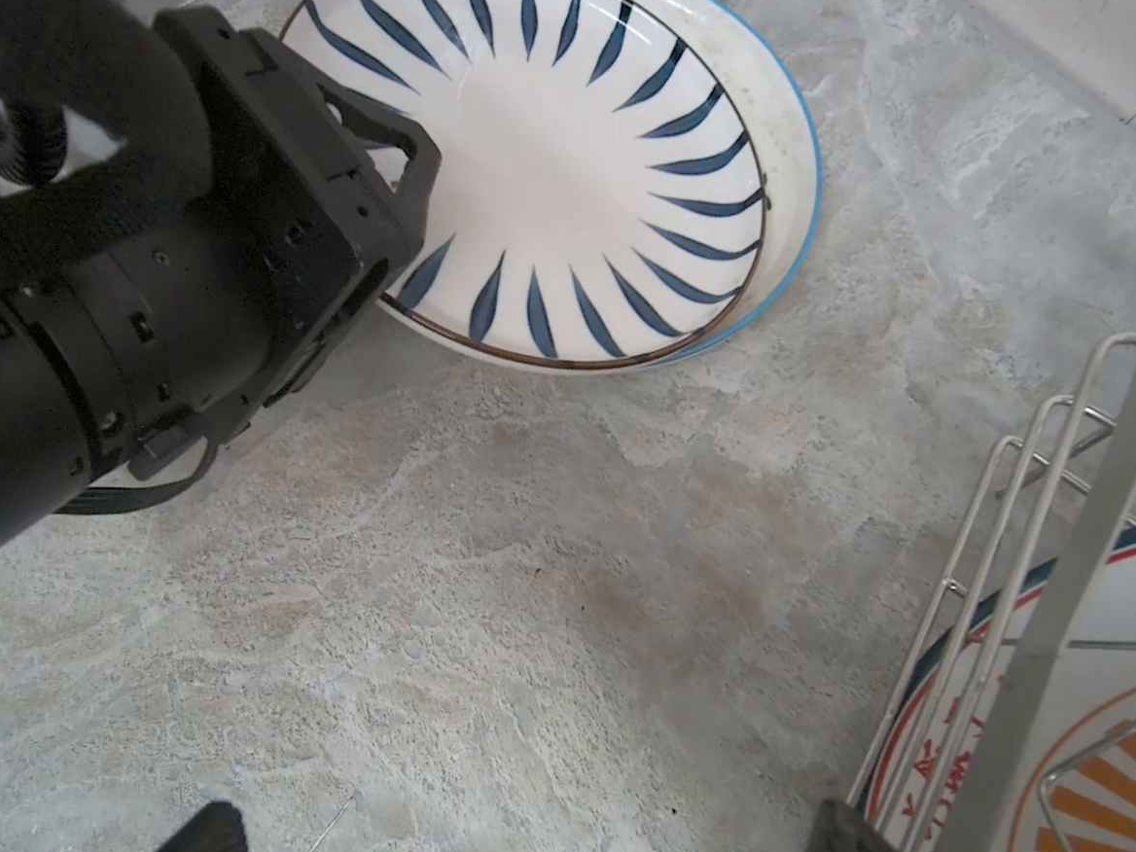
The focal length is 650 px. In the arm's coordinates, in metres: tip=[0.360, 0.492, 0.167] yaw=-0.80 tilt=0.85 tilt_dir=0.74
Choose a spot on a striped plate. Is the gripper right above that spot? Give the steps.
Striped plate: pixel (550, 142)
Going straight down, the gripper lands at: (485, 789)
Error right in the picture: about 0.027 m
Error up in the picture: about 0.246 m
Picture right, in the arm's axes = (cos(yaw), sin(yaw)) = (cos(-0.80), sin(-0.80)) = (0.697, -0.717)
Picture up, in the arm's axes = (-sin(yaw), cos(yaw)) = (0.717, 0.697)
Move = error right * picture right + error up * picture up = 0.027 * (0.697, -0.717) + 0.246 * (0.717, 0.697) = (0.195, 0.152) m
Target = tip + move = (0.360, 0.492) + (0.195, 0.152) = (0.555, 0.644) m
Length of the move = sqrt(0.195^2 + 0.152^2) = 0.247 m
Lined up (within 0.02 m)? 0.247 >= 0.02, so no
